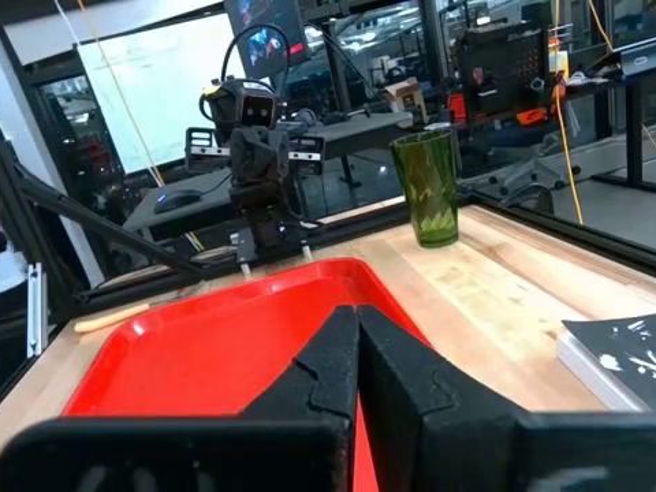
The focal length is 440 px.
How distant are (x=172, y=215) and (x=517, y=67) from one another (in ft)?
6.592

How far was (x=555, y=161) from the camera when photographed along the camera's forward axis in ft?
11.642

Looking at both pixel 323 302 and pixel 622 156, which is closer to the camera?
pixel 323 302

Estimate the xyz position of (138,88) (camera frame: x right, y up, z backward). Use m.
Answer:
(-1.181, 0.984, -2.725)

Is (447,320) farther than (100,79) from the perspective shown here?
No

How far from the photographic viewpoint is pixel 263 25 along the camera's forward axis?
1158 mm

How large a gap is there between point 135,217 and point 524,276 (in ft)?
3.034

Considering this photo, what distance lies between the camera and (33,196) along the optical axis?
660mm

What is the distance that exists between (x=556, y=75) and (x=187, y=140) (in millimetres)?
2430

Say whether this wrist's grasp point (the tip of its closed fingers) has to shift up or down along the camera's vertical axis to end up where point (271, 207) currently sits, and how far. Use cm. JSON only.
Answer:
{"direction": "up", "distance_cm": 8.5}

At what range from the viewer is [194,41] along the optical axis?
2.777 metres

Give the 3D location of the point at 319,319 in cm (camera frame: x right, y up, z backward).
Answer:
(-1.1, -8.7, -52.8)

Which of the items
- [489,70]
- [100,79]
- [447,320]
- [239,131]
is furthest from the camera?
[100,79]

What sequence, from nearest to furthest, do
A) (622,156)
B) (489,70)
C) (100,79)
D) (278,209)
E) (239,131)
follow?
1. (239,131)
2. (278,209)
3. (489,70)
4. (100,79)
5. (622,156)

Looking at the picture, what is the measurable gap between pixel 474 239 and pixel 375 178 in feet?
10.288

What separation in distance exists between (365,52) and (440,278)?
133.25 inches

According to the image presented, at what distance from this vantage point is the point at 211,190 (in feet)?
3.817

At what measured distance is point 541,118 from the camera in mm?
2523

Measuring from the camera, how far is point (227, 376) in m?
0.457

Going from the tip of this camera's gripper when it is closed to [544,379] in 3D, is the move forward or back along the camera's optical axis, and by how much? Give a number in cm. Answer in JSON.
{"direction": "forward", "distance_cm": 24.5}

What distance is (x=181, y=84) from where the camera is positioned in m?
2.789

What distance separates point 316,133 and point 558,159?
2.989 m

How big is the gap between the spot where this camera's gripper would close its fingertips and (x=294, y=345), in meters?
0.391

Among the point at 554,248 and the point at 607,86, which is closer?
the point at 554,248

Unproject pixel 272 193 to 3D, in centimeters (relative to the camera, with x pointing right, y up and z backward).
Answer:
(-9.1, 8.6, -72.4)

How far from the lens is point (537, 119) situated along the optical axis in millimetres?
2540

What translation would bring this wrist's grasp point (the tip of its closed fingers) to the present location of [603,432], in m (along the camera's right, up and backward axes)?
(0.014, 0.004, 0.074)
